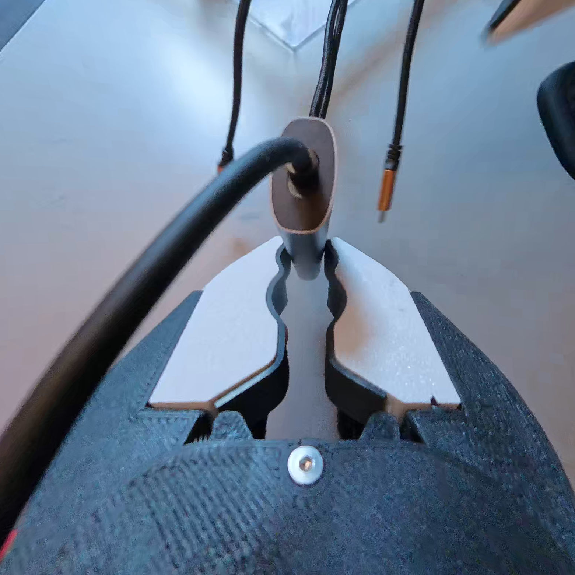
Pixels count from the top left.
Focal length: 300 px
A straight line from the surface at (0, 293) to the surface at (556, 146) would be 16.7 inches long.
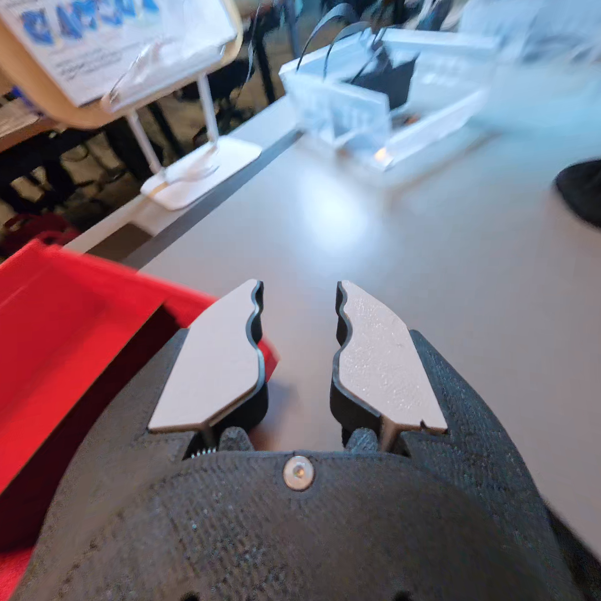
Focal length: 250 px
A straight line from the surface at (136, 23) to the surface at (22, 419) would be 20.3 inches long.
